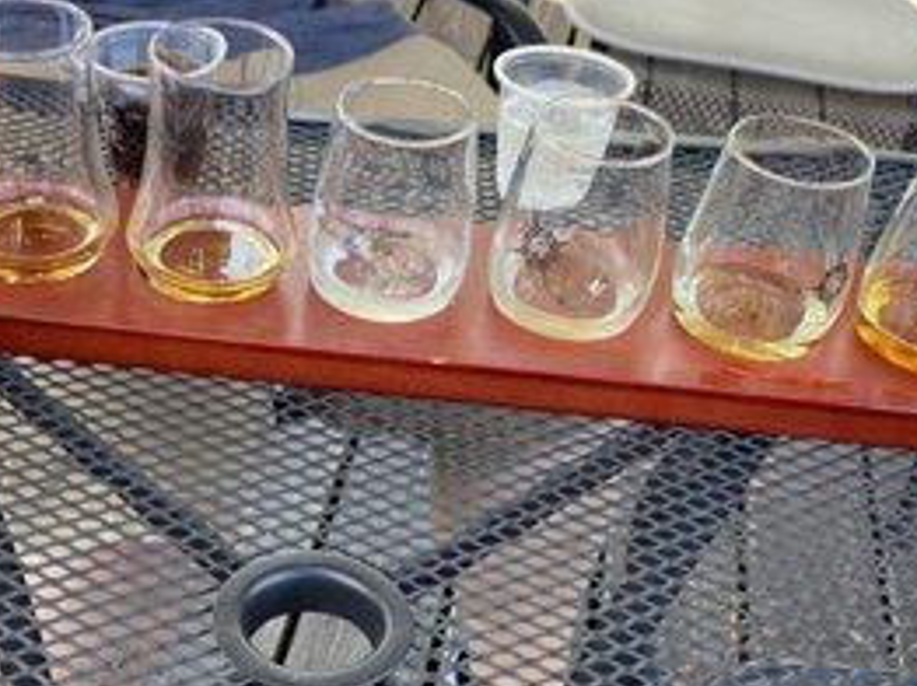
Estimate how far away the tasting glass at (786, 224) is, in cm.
79.1
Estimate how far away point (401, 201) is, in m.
0.80
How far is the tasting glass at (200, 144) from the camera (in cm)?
79.5
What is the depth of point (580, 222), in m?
0.78
